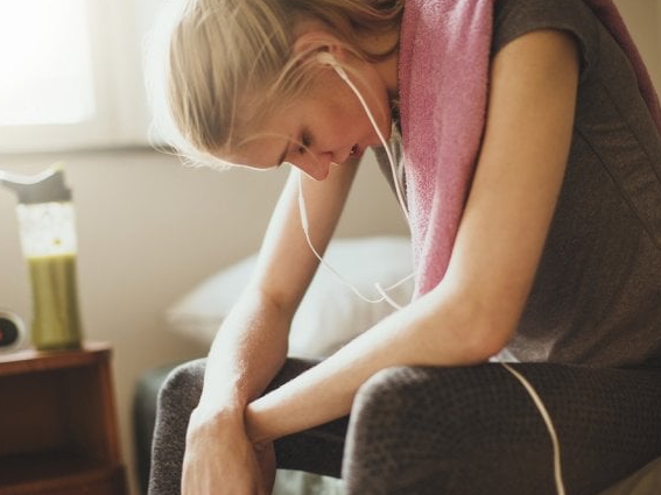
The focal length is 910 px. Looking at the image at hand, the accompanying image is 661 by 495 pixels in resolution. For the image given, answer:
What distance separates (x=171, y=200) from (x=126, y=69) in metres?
0.28

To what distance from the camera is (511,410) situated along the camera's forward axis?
67 cm

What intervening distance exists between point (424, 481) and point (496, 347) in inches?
5.3

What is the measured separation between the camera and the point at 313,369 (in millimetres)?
790

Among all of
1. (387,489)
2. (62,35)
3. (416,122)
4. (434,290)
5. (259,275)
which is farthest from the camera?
(62,35)

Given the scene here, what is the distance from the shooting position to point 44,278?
4.27 ft

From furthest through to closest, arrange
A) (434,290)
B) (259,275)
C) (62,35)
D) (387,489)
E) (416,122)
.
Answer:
(62,35) → (259,275) → (416,122) → (434,290) → (387,489)

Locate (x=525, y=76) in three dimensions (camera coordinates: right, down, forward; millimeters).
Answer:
(156, -137, 735)

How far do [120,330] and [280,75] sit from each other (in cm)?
103

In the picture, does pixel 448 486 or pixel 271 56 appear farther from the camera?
pixel 271 56

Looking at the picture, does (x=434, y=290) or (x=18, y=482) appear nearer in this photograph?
(x=434, y=290)

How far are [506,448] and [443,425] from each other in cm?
7

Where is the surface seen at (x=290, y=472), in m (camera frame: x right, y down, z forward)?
(-0.05, 0.30, 1.19)

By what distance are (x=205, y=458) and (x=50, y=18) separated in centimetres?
120

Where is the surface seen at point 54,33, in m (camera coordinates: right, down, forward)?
(-0.54, -0.42, 1.75)

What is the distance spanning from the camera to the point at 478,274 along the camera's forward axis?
706 mm

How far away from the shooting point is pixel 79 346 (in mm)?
1301

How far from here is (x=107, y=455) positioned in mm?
1276

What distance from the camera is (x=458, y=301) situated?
0.71m

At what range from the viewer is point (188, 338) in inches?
68.0

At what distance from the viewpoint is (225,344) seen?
100 cm

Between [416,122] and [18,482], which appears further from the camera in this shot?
[18,482]

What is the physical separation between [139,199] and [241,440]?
1015mm
